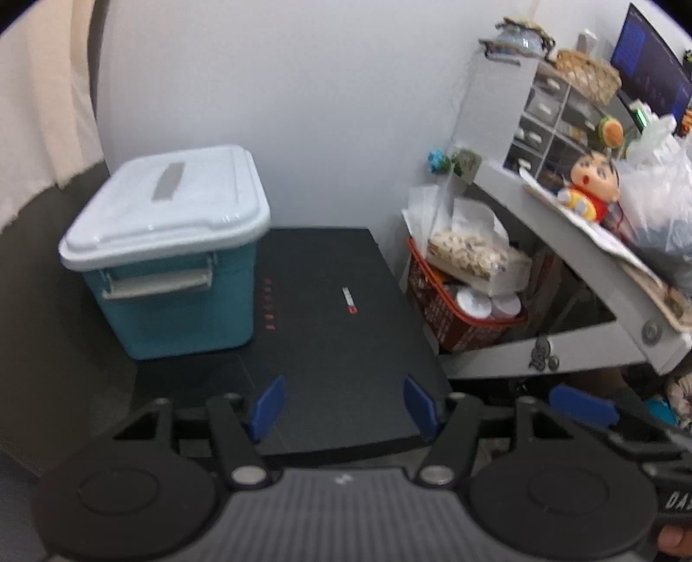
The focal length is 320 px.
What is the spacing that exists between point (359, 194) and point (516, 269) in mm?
309

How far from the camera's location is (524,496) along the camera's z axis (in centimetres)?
4.8

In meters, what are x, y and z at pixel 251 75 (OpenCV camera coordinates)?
(-0.141, -0.355, 0.382)

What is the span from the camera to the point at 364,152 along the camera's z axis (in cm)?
50.1

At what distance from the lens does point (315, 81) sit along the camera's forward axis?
40.7 centimetres

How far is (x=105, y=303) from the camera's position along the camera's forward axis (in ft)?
0.776

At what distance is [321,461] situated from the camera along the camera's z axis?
28.3 centimetres

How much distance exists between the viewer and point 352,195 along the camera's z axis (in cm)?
55.1

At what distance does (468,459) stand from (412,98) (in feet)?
1.785

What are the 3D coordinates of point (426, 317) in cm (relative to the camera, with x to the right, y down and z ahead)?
(12.8, 1.9, 48.1)

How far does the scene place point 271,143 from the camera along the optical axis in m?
0.466

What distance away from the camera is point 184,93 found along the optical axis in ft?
1.229

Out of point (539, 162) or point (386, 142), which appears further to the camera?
point (386, 142)

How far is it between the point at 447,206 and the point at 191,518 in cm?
55.1

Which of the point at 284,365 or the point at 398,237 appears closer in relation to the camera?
the point at 284,365

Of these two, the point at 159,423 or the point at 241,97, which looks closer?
the point at 159,423

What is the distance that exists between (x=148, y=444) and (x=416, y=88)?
566 millimetres
